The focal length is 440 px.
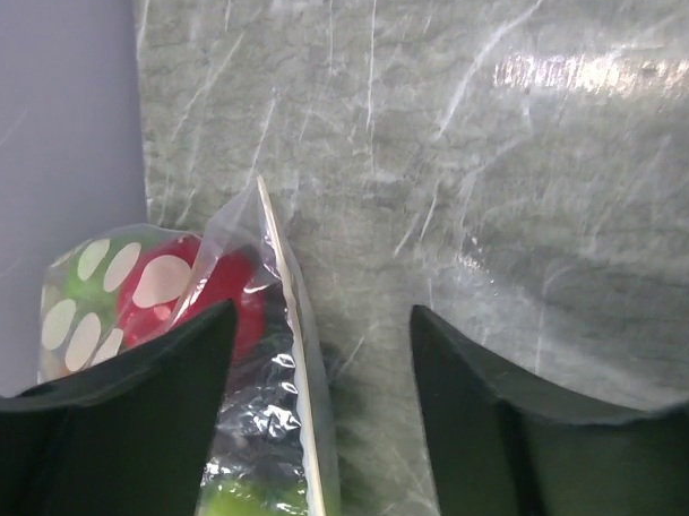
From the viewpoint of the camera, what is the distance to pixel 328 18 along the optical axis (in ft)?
0.650

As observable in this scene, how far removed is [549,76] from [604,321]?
3.47 inches

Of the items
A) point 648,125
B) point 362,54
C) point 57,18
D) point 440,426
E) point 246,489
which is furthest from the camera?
point 57,18

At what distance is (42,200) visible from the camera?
0.986ft

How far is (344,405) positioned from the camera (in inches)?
9.74

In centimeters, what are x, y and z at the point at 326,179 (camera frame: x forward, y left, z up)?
(21.9, 0.9, 3.9)

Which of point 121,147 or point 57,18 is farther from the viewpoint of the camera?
point 121,147

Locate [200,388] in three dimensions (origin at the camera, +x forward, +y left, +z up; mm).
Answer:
(114, 37, -34)

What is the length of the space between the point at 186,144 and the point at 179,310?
0.122 metres

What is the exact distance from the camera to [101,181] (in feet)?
1.068

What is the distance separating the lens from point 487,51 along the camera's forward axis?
161 mm

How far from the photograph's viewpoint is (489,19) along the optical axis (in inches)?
6.24

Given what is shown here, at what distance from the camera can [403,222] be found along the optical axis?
7.82 inches

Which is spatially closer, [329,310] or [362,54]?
[362,54]

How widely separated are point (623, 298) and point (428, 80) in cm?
10.8

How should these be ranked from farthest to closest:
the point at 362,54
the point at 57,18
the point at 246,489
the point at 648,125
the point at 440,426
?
the point at 57,18
the point at 246,489
the point at 362,54
the point at 648,125
the point at 440,426

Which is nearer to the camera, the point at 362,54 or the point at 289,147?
the point at 362,54

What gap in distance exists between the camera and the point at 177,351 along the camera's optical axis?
0.322 feet

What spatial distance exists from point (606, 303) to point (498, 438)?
0.112 meters

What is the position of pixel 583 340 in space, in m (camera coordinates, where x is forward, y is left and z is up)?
(0.163, -0.088, -0.030)

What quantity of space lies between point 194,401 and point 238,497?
0.139 metres

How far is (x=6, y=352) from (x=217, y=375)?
276mm

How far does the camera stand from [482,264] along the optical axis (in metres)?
0.180
